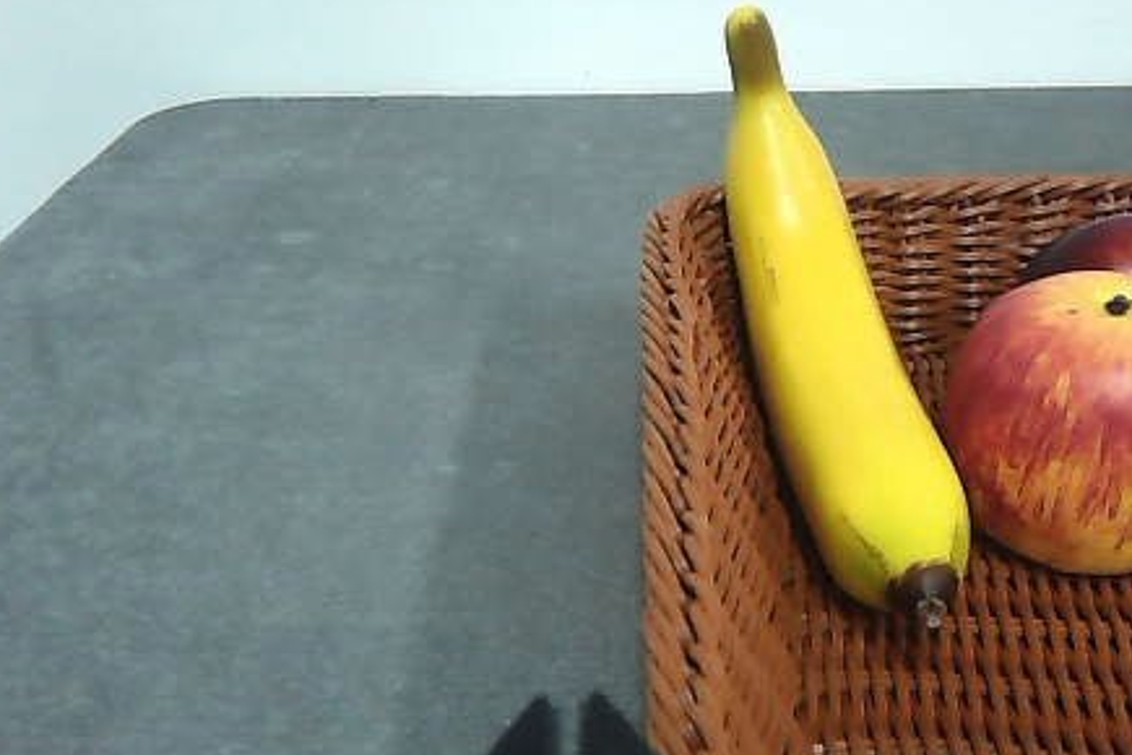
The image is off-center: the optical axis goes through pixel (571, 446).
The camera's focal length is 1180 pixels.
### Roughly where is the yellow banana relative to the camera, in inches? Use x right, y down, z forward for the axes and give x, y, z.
(2.8, 0.3, 10.8)

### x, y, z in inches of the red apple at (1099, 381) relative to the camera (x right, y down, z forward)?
(4.8, -0.6, 10.8)

